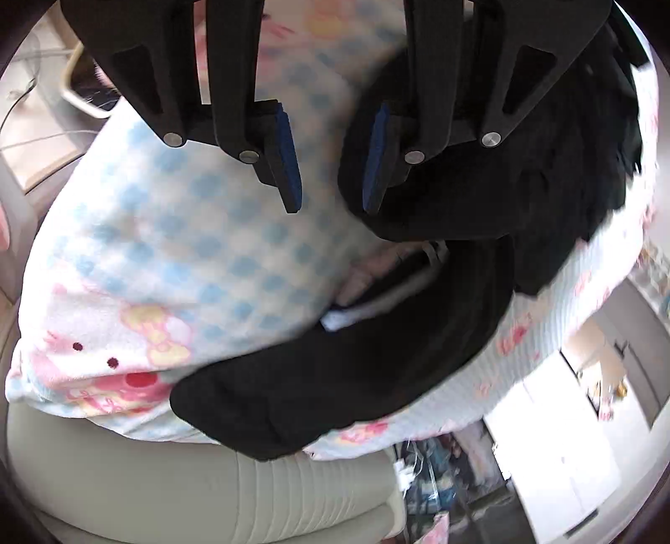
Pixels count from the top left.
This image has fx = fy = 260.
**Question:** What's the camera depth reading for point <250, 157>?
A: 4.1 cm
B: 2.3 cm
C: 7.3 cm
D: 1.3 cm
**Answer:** C

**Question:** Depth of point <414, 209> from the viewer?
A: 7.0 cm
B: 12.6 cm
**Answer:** B

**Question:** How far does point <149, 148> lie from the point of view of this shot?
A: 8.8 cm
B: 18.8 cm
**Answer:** A

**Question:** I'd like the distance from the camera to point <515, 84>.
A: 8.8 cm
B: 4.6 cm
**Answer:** B

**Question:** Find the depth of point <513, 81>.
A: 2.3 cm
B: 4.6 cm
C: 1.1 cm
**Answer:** B

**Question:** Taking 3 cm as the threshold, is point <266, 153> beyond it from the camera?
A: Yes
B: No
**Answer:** A

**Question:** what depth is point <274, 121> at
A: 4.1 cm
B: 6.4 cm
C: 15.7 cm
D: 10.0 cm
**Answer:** B

